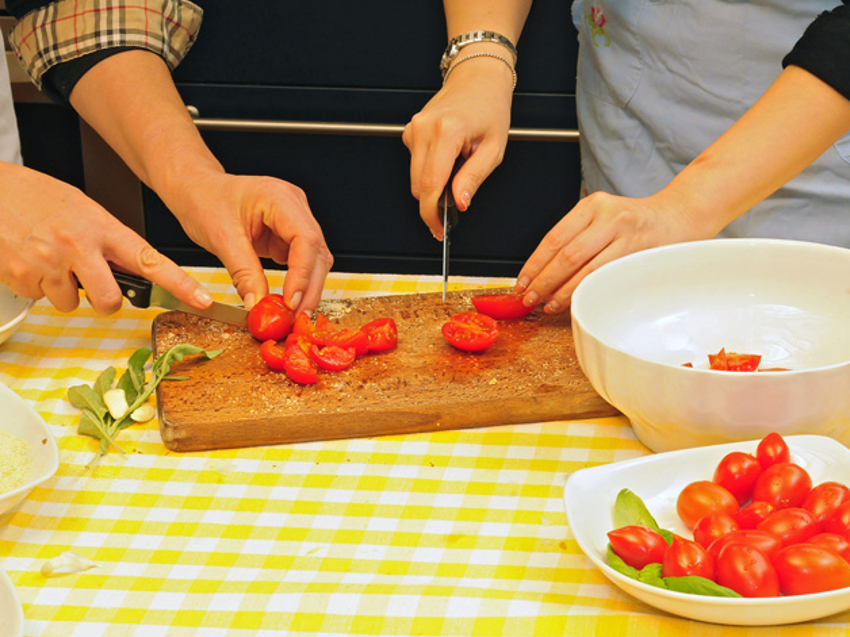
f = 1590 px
The depth of the small white dish at pixel (690, 465) is 97.5 cm.
Seen from the camera, the knife at pixel (171, 302) lies at a depth of 115.4 cm.
Measured from the camera, the green herb sprig is 111.4 cm away.
The direct distance between the knife at pixel (171, 302) and the tomato slice on board at pixel (501, 306) works out to 24.3 cm.
Measured point to point, the surface at (355, 352) and the green herb sprig at pixel (131, 391) are 15.9 cm apart.
